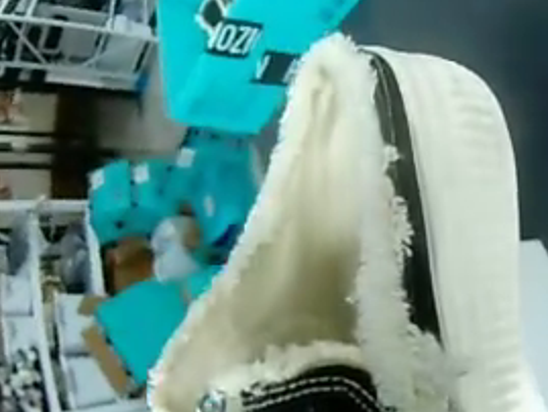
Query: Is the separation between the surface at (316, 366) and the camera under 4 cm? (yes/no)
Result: No
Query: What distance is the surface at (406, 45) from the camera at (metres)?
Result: 0.469
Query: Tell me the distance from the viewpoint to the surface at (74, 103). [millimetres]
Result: 3667
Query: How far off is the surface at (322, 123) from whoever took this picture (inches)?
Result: 5.1
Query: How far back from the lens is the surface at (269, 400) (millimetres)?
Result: 100
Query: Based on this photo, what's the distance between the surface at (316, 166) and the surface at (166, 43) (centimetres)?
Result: 69.9
